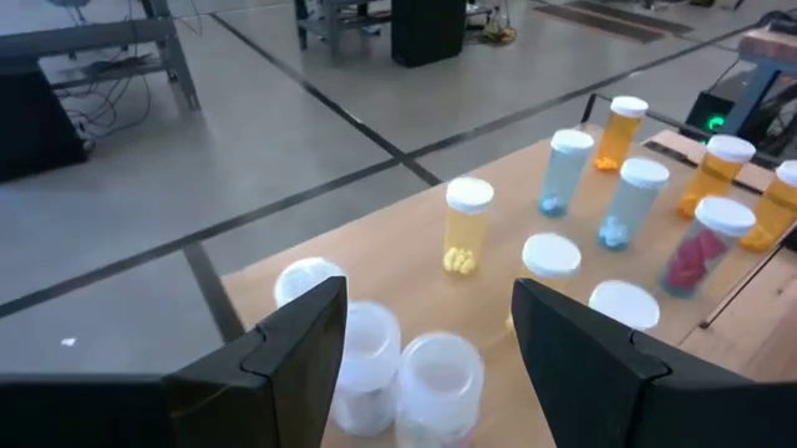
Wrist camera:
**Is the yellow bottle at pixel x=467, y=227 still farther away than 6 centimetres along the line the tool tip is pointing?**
yes

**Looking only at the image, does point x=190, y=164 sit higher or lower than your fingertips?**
higher

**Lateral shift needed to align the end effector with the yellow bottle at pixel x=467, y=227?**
3 centimetres right

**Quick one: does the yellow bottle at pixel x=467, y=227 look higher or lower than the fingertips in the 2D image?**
higher

